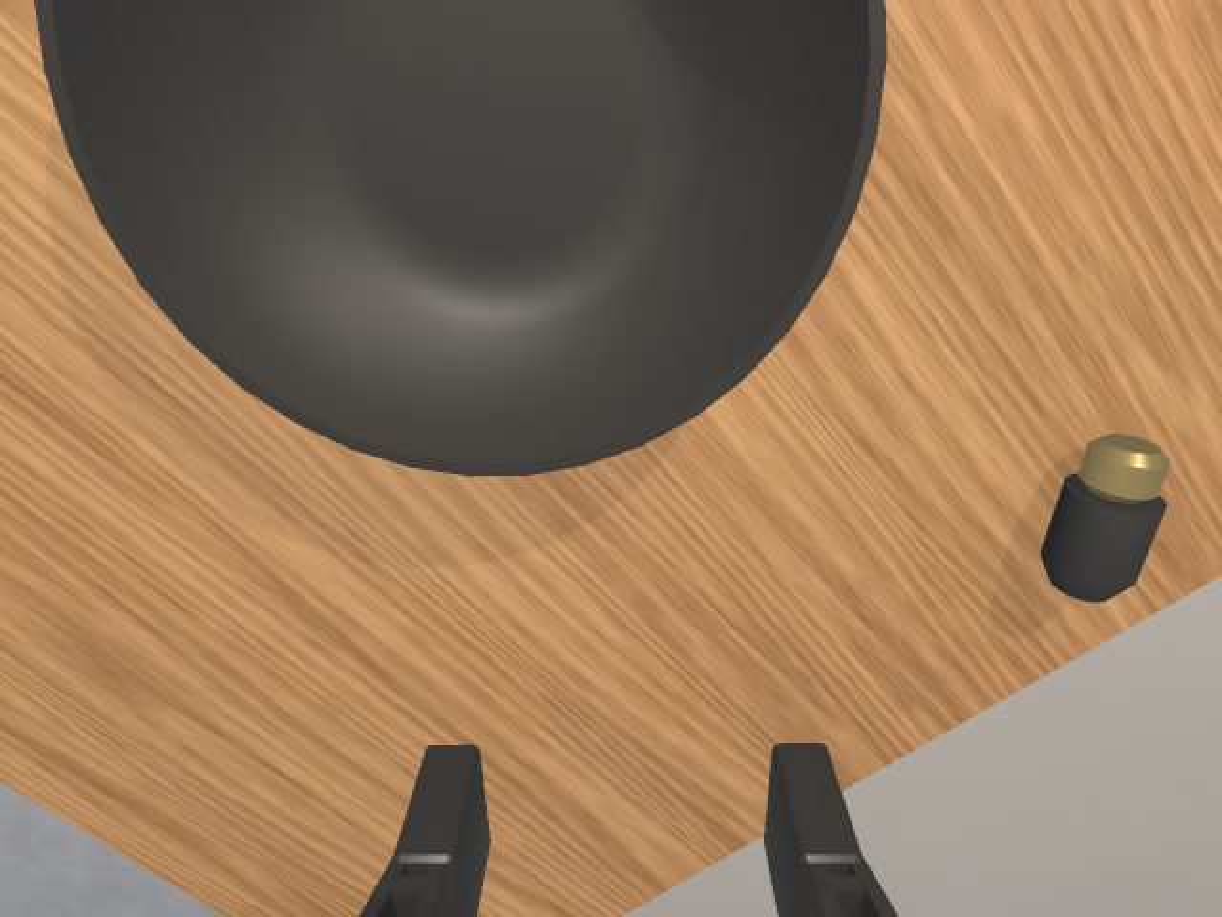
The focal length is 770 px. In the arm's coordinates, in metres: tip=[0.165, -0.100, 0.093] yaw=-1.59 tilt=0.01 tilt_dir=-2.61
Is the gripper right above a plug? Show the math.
Plug: pixel (1106, 518)
Going straight down, the gripper lands at: (620, 423)
Offset right in the image: about 0.122 m
Offset up in the image: about -0.019 m
Image right, in the arm's axes = (cos(yaw), sin(yaw)) = (cos(-1.59), sin(-1.59)) = (-0.019, -1.000)
Image up, in the arm's axes = (-sin(yaw), cos(yaw)) = (1.000, -0.019)
Move = offset right * image right + offset up * image up = 0.122 * (-0.019, -1.000) + (-0.019) * (1.000, -0.019) = (-0.021, -0.122) m
New position = tip + move = (0.165, -0.100) + (-0.021, -0.122) = (0.144, -0.222) m
Distance to move = sqrt((-0.021)^2 + (-0.122)^2) = 0.124 m
Lined up (within 0.02 m)? 0.124 >= 0.02, so no
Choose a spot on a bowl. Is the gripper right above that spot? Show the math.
Bowl: pixel (474, 201)
Going straight down, the gripper lands at: (620, 423)
Offset right in the image: about -0.034 m
Offset up in the image: about 0.058 m
Image right, in the arm's axes = (cos(yaw), sin(yaw)) = (cos(-1.59), sin(-1.59)) = (-0.019, -1.000)
Image up, in the arm's axes = (-sin(yaw), cos(yaw)) = (1.000, -0.019)
Move = offset right * image right + offset up * image up = -0.034 * (-0.019, -1.000) + 0.058 * (1.000, -0.019) = (0.059, 0.033) m
New position = tip + move = (0.165, -0.100) + (0.059, 0.033) = (0.224, -0.067) m
Distance to move = sqrt(0.059^2 + 0.033^2) = 0.068 m
Lined up (within 0.02 m)? 0.068 >= 0.02, so no
